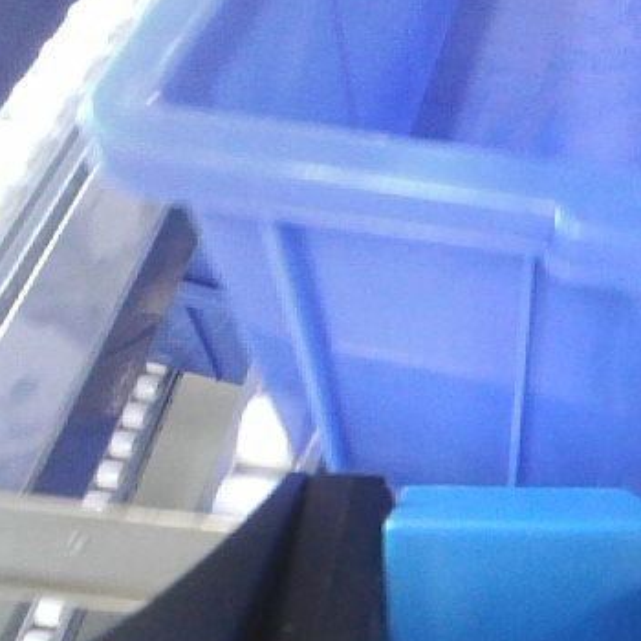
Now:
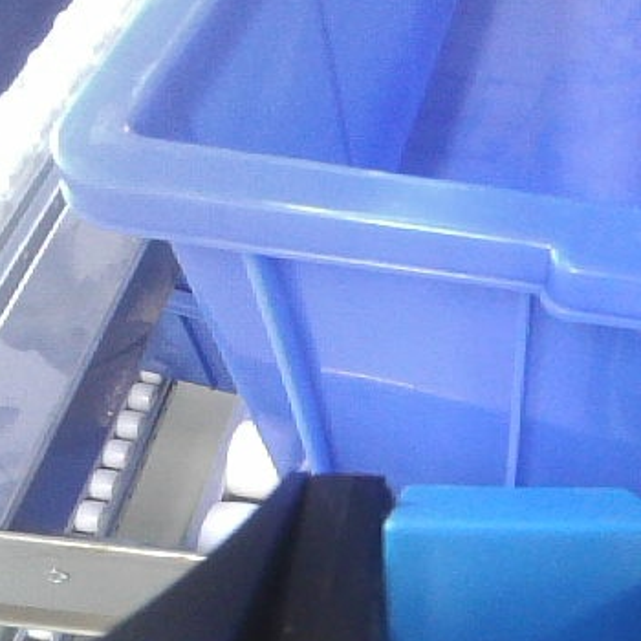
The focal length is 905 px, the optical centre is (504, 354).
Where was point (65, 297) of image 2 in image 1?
[80, 277]
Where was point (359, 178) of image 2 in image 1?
[374, 147]
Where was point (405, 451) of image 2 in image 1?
[414, 421]
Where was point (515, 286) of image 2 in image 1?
[520, 250]
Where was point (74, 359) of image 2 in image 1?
[90, 335]
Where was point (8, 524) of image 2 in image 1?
[28, 493]
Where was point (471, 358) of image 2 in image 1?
[479, 325]
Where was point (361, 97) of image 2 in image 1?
[369, 83]
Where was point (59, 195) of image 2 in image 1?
[71, 181]
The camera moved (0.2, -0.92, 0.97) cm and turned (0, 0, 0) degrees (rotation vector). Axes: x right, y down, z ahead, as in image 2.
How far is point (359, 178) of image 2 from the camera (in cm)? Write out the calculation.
Match in image 1: (374, 147)
Lens distortion: small
Corrected for the turn = (374, 147) rotated by (0, 0, 0) degrees = (374, 147)
Shift in y = 147 − 178 = -31 px
Pixels from centre = 147 − 354 = -207 px
Depth = (focal length × move down − pixels from centre × move ahead) / shift = (905 × (-0.92) − (-207) × 0.97) / (-31) = (-832.6 − (-200.79)) / (-31) = -631.81 / (-31) = 20.4 cm
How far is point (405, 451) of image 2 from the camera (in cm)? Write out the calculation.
Match in image 1: (414, 421)
Lens distortion: small
Corrected for the turn = (414, 421) rotated by (0, 0, 0) degrees = (414, 421)
Shift in y = 421 − 451 = -30 px
Pixels from centre = 421 − 354 = 67 px
Depth = (focal length × move down − pixels from centre × move ahead) / shift = (905 × (-0.92) − 67 × 0.97) / (-30) = (-832.6 − 64.99) / (-30) = -897.59 / (-30) = 29.9 cm
